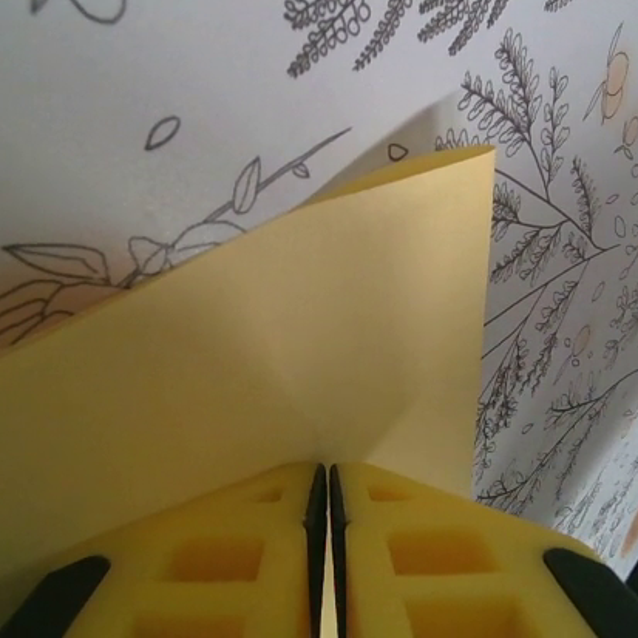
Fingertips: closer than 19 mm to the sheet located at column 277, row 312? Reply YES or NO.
NO

